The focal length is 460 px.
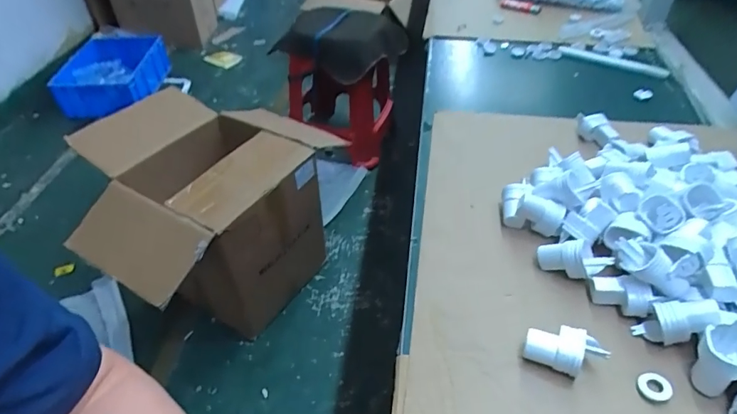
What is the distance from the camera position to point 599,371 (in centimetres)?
37.0

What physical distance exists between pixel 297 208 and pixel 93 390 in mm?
823

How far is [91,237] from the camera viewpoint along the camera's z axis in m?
1.027

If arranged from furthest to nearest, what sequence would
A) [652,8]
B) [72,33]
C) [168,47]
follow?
[168,47] → [72,33] → [652,8]

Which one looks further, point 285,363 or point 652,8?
point 285,363

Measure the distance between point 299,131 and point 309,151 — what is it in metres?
0.086

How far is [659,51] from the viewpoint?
30.80 inches

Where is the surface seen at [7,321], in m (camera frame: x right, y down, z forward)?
(-0.212, 0.068, 0.271)

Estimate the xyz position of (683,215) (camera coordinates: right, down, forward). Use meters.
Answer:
(0.280, 0.008, 0.410)

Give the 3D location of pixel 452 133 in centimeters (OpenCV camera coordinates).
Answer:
(11.9, -10.4, 64.8)

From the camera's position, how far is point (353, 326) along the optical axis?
4.060 feet

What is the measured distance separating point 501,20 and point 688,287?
69.4 centimetres

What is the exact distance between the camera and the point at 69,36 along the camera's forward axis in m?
2.195

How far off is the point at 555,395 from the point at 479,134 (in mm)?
390

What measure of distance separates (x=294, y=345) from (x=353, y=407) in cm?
23.5

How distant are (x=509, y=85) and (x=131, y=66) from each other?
76.21 inches

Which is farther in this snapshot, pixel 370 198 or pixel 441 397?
pixel 370 198

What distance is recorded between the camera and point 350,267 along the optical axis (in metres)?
1.365

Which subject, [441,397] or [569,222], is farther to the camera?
[569,222]

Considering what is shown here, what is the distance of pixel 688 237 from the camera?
0.392m

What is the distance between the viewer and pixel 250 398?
43.85 inches

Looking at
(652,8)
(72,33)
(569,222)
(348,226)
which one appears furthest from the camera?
(72,33)

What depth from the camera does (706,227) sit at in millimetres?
394
